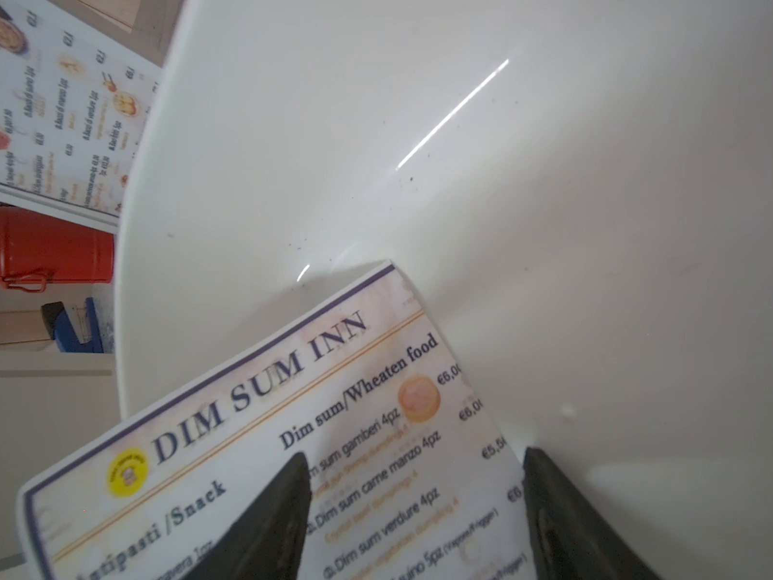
1. Say how far the tool tip is from the sheet located at (275, 402). Measure in cm. Number only.
5.4
